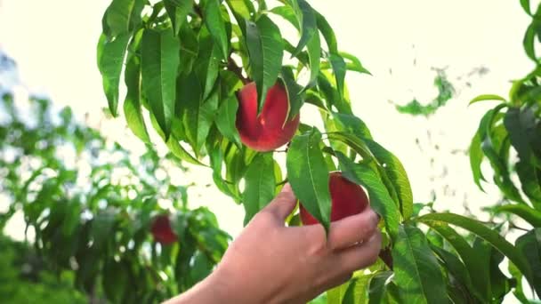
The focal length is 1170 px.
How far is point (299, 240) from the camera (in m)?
1.027
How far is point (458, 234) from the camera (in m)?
1.170
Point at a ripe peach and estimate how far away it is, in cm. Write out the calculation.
Position in the image: (340, 199)
Opposite edges: (301, 220), (362, 188)
Span in pixels = √((362 - 301)² + (220 - 188)²) = 69 px
Real span ≈ 6.6 cm
Distance = focal length × real span / span in pixels = 1170 × 6.6 / 69 = 111.9 cm
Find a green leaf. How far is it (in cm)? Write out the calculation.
Position in the image: (484, 236)
Opposite edges: (426, 214), (532, 276)
Span in pixels = √((532 - 426)² + (276 - 214)²) = 123 px
Real span ≈ 12.0 cm
Distance = focal length × real span / span in pixels = 1170 × 12.0 / 123 = 114.1 cm
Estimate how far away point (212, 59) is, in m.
1.136
